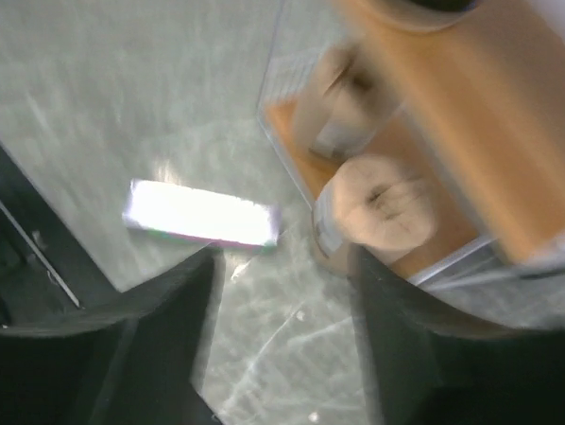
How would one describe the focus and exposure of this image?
The image is noticeably blurred and low in detail, with part of the scene overexposed to a glaring white.
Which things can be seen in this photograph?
The view includes a grey floor, a bright white rectangular object, a wooden shelving unit with two beige rounded items on its lower level, a dark object at the left edge, and dark gripper fingers at the bottom.
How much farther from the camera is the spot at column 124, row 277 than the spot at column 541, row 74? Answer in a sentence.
Relative to the camera, the spot at column 124, row 277 is deeper than the spot at column 541, row 74 by 0.140 m.
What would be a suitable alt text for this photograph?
A blurred view from a gripper looks down on a grey floor, with a bright white rectangular object and a wooden shelving unit holding beige rounded items.
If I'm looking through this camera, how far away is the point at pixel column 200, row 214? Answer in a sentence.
In this image, the depth of the point at pixel column 200, row 214 is roughly 0.414 m.
